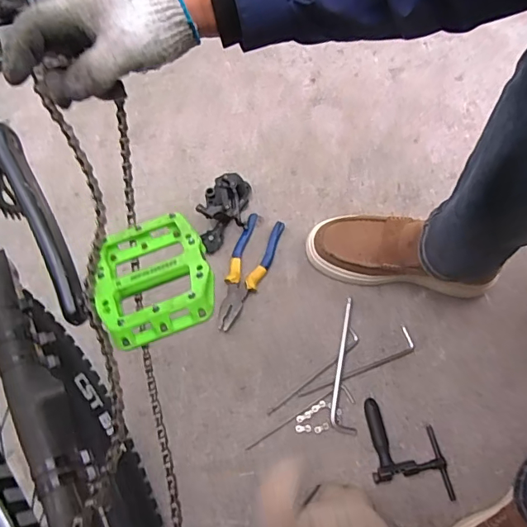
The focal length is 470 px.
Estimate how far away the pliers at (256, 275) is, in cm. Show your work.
Opposite edges: (280, 221), (220, 331)
Actual size across the view ≈ 19.7 cm
Size in the image = √((280 − 220)² + (331 − 221)²) = 125 px
Distance = focal length × actual size ÷ size in the image = 470 × 19.7 ÷ 125 = 74.1 cm
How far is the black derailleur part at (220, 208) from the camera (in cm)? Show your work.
Opposite edges: (250, 185), (202, 242)
Actual size across the view ≈ 12.0 cm
Size in the image = √((250 − 202)² + (242 − 185)²) = 75 px
Distance = focal length × actual size ÷ size in the image = 470 × 12.0 ÷ 75 = 75.2 cm
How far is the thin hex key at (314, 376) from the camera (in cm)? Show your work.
Opposite edges: (269, 415), (354, 331)
Actual size across the view ≈ 17.3 cm
Size in the image = √((354 − 269)² + (415 − 331)²) = 120 px
Distance = focal length × actual size ÷ size in the image = 470 × 17.3 ÷ 120 = 67.8 cm
